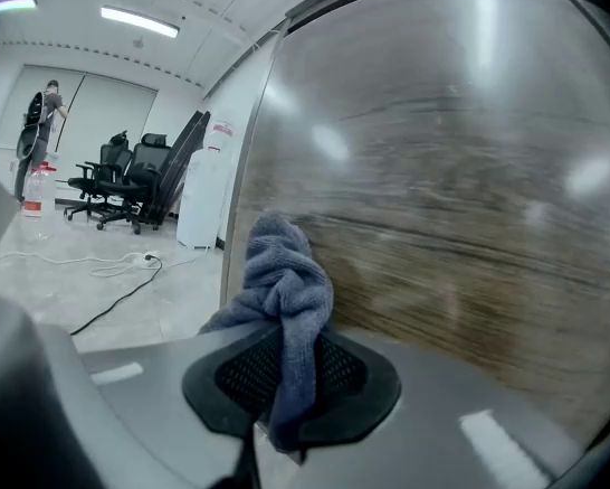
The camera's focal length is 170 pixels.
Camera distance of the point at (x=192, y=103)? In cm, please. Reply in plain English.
Along the camera's viewing axis, the point at (x=192, y=103) is 227.2 cm out.
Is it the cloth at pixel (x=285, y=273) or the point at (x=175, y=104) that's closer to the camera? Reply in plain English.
Of the cloth at pixel (x=285, y=273) and the point at (x=175, y=104), the one in front from the camera's view is the cloth at pixel (x=285, y=273).
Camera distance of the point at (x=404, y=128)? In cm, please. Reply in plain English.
The camera is separated from the point at (x=404, y=128) by 7.4 cm.
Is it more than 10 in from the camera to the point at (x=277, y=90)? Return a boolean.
false
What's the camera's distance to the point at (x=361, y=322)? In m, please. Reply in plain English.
The estimated depth of the point at (x=361, y=322) from the camera is 0.089 m.
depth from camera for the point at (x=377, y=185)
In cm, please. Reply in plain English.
The point at (x=377, y=185) appears at a camera distance of 8.6 cm.
